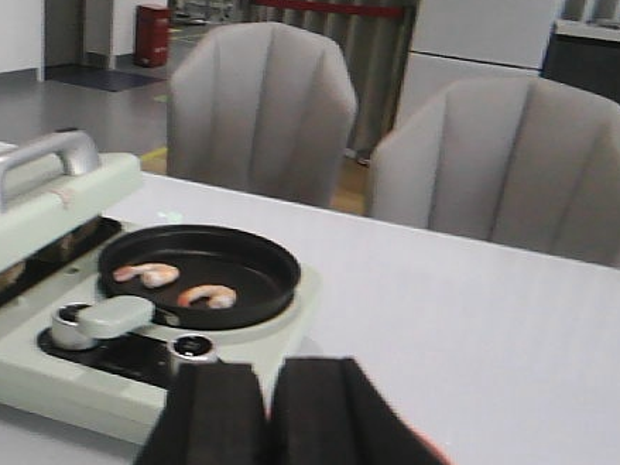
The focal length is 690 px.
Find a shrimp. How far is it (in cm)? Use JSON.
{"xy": [222, 296], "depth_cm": 53.5}
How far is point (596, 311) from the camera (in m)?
0.74
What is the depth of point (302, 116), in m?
1.81
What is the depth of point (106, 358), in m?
0.45
